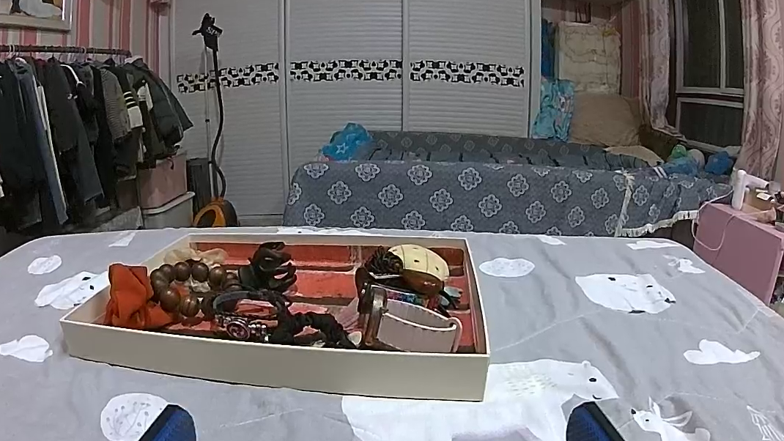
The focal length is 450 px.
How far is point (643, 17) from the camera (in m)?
2.606
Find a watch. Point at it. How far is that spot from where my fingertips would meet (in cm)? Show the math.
Where the fingertips would meet: pixel (379, 408), depth ≈ 12.9 cm
Watch: pixel (395, 323), depth ≈ 30.7 cm
Ahead = object depth − fingertip depth = 30.7 − 12.9 = 17.8 cm
Right of the fingertips ≈ 1.2 cm
Down from the fingertips ≈ -0.9 cm
Distance = √(ahead² + right² + down²) = √(17.8² + 1.2² + (-0.9)²) = 17.9 cm
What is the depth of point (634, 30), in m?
2.856
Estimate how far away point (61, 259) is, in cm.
52.4
